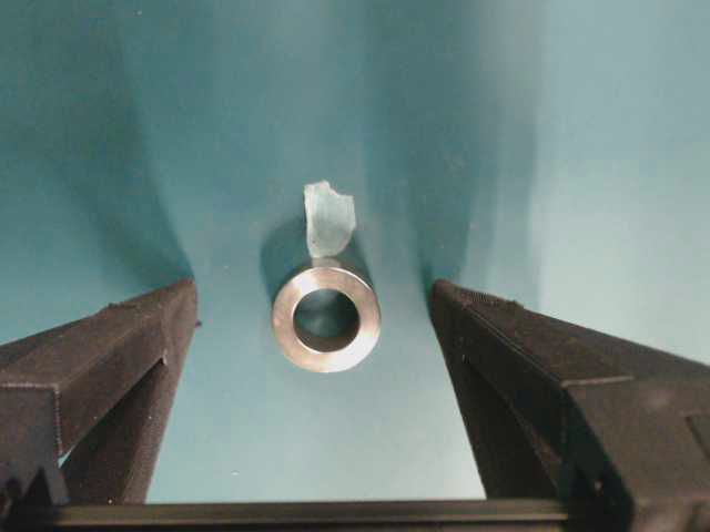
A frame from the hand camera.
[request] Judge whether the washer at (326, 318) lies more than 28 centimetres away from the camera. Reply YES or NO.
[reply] NO
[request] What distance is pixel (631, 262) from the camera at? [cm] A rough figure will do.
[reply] 15 centimetres, roughly.
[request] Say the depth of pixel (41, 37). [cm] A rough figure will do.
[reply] Close to 14 centimetres.
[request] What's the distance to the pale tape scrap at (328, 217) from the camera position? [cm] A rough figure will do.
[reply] Roughly 15 centimetres from the viewpoint.
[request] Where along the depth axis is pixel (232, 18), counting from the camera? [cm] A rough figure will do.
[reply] About 14 centimetres.
